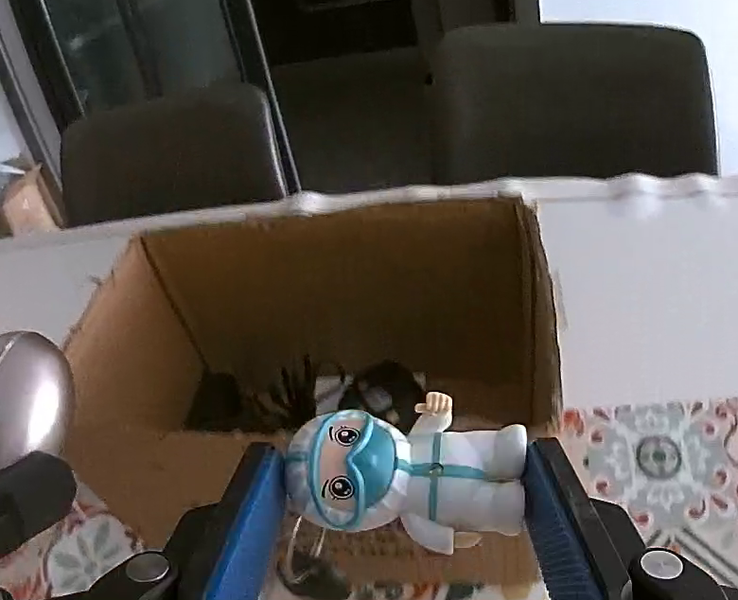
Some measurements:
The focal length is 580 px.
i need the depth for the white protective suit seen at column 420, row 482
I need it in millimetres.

111 millimetres

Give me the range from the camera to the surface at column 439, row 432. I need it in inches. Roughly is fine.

5 inches

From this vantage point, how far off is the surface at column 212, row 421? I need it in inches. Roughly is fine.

15 inches

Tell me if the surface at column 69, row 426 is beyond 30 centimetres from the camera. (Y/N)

N

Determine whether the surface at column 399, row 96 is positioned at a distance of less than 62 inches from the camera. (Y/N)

N

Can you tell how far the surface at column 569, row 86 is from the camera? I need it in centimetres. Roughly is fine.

67 centimetres

